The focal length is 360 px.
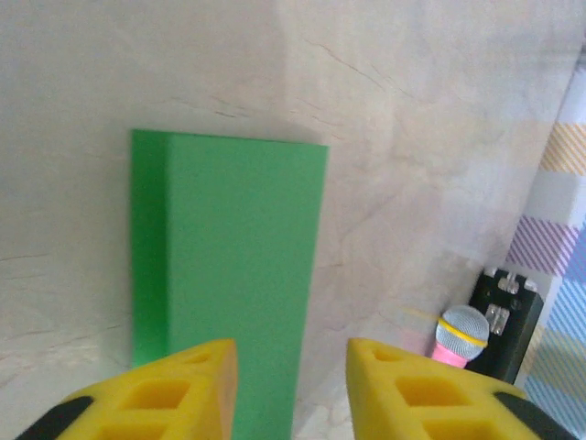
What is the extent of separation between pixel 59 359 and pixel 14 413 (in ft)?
0.065

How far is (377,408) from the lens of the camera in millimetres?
63

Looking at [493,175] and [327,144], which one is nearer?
[327,144]

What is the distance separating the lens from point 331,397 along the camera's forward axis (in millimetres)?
273

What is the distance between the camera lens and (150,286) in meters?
0.127

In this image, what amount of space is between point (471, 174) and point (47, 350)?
1.217ft

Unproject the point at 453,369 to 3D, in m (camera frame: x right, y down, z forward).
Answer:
(0.033, 0.030, 0.071)

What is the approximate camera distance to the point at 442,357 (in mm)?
390

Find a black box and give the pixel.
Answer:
(508, 311)

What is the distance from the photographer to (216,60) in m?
0.133

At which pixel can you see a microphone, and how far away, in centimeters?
(460,338), 37.4 centimeters

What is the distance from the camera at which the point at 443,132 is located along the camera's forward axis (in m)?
0.289

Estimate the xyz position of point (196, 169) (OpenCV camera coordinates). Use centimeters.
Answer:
(-3.0, -1.7, 11.8)

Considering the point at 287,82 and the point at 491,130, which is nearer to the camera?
the point at 287,82

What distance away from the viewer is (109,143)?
11.5 cm

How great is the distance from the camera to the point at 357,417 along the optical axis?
3.17 inches

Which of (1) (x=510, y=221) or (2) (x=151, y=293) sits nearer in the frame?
(2) (x=151, y=293)

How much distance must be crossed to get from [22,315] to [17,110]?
0.202 ft

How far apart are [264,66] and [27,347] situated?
132 mm
